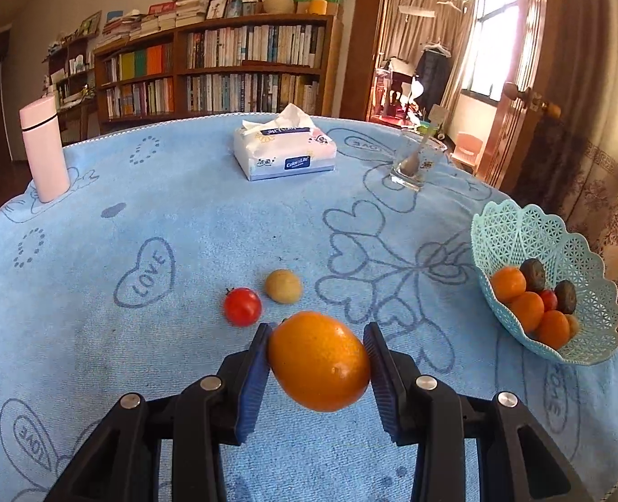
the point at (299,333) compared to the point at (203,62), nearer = the point at (299,333)
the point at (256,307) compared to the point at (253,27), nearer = the point at (256,307)
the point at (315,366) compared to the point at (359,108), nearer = the point at (315,366)
